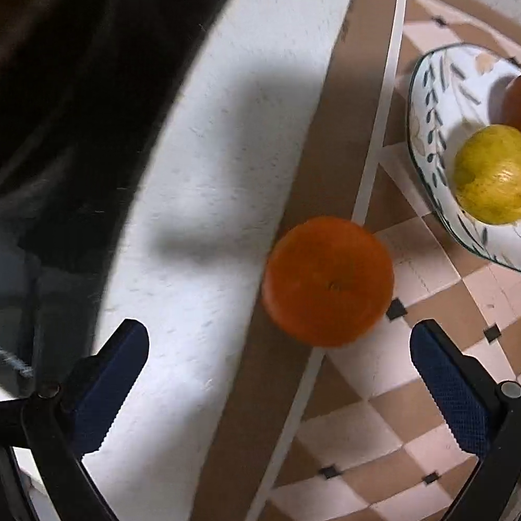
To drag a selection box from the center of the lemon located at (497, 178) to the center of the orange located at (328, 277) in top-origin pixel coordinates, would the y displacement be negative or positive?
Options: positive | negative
positive

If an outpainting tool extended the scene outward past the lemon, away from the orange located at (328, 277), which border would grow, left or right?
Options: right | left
right

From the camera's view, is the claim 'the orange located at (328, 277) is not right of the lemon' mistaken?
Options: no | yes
no

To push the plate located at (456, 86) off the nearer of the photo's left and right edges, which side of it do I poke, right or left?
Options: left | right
left

